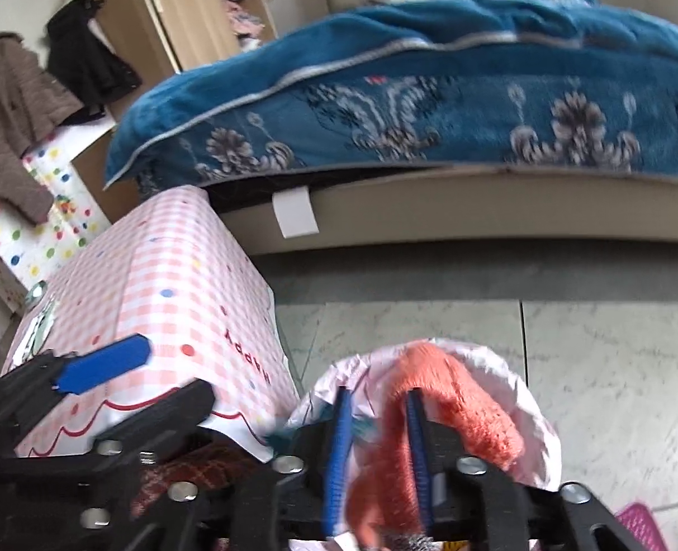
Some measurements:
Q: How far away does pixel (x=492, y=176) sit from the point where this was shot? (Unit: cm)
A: roughly 53.6 centimetres
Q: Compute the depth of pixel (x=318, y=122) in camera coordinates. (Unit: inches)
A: roughly 20.3 inches
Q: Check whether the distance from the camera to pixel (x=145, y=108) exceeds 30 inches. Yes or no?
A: no
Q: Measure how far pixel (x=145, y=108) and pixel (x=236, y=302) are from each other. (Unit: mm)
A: roughly 444 millimetres
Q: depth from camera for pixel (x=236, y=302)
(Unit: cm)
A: roughly 48.2 centimetres
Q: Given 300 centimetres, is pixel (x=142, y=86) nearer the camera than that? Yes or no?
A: yes
